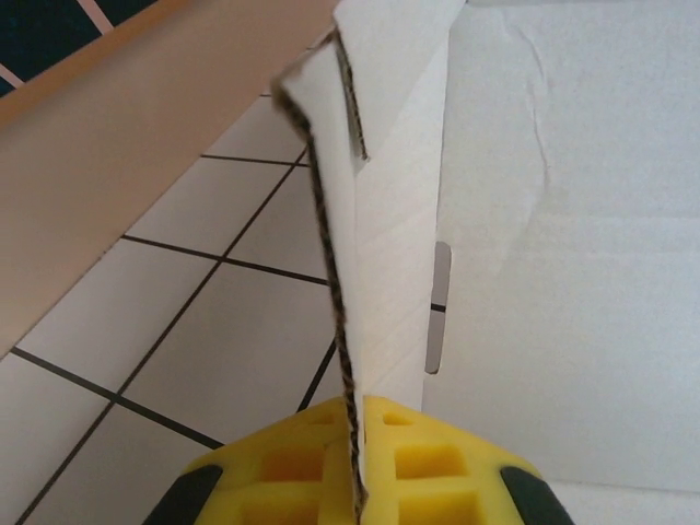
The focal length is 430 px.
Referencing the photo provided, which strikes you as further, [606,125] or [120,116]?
[120,116]

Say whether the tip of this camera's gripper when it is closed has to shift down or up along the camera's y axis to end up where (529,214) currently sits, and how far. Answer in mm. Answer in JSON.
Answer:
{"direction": "up", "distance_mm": 54}

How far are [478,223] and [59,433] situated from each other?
0.228 m

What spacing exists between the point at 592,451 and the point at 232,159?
316 millimetres

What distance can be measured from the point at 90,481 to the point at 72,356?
83 millimetres

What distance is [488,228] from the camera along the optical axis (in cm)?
17.2

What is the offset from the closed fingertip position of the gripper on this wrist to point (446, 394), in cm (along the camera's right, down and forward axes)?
(3.6, 1.5, 7.1)

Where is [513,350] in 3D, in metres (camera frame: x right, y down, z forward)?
(0.064, 0.033, 0.167)

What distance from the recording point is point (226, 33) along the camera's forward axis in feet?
1.234

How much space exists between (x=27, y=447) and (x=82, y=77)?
22.3 centimetres

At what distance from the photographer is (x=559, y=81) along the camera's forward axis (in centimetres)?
16.2

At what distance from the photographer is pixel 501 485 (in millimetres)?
59

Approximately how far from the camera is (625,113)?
0.161m

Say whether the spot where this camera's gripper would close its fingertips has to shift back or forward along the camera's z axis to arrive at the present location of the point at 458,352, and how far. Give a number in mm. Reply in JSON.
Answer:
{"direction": "forward", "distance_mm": 75}

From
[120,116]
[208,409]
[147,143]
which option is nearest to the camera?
[208,409]

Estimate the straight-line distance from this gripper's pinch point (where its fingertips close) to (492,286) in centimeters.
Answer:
9.9

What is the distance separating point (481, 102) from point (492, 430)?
12.4 cm

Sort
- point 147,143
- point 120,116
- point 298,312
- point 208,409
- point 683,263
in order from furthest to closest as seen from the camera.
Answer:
point 147,143, point 120,116, point 298,312, point 208,409, point 683,263

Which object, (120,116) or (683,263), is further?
(120,116)

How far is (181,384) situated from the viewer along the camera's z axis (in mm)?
222

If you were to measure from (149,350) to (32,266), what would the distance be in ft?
0.336

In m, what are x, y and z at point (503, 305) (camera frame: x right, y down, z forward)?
(0.061, 0.016, 0.170)

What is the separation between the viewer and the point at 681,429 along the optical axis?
0.151 m

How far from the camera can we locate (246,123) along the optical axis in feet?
1.300

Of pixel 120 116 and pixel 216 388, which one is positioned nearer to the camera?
pixel 216 388

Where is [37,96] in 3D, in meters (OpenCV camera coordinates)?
(-0.186, -0.101, 0.256)

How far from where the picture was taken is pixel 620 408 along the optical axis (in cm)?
15.6
